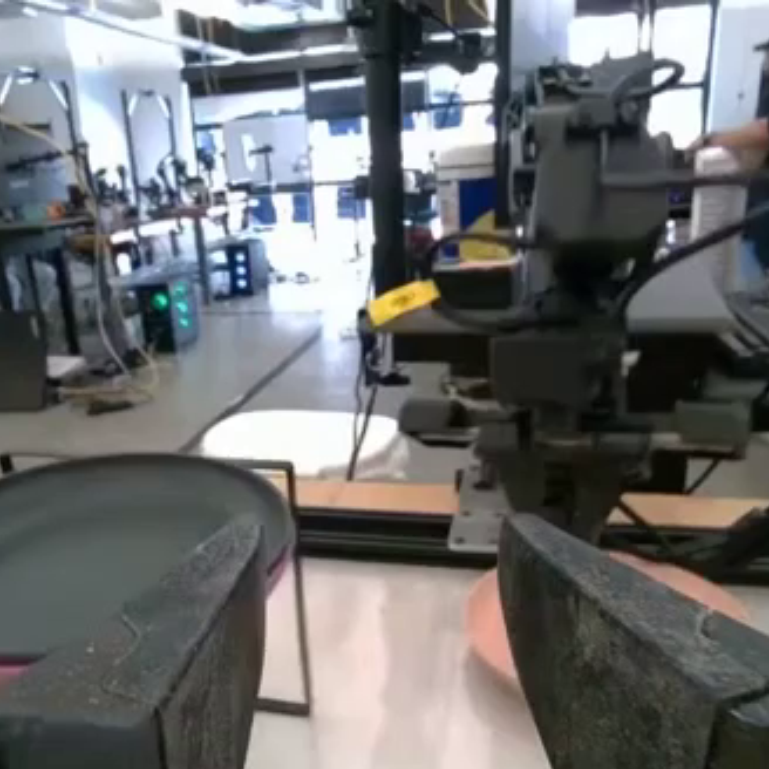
1. Vertically, in the tool's frame, how far is it from the tool tip's line to the dark grey plate located at (19, 563)?
Estimate: 13.8 centimeters down.
2. Along the approach direction, how far must the gripper still advance to reach the dark grey plate located at (19, 563)?
Approx. 23.7 centimeters.
3. Do I correct left or right to get aligned with the dark grey plate located at (19, 563)?
Left, no doubt.
